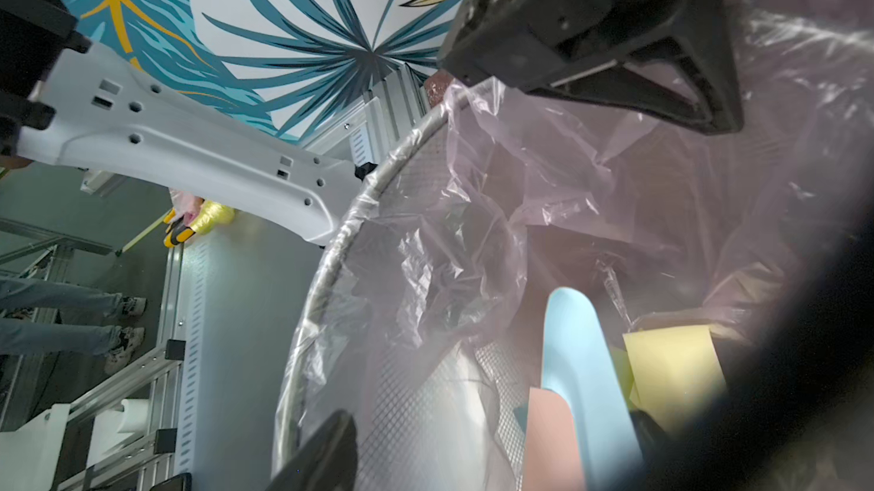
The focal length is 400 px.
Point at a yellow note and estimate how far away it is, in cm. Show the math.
Pixel: (677, 369)
Edge pixels: (633, 383), (722, 374)
Size in pixels = √((722 − 633)² + (383 − 374)²) = 89 px
Real size ≈ 5.3 cm
Depth = focal length × real size / size in pixels = 400 × 5.3 / 89 = 23.8 cm
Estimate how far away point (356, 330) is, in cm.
16.9
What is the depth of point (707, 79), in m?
0.114
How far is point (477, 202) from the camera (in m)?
0.190
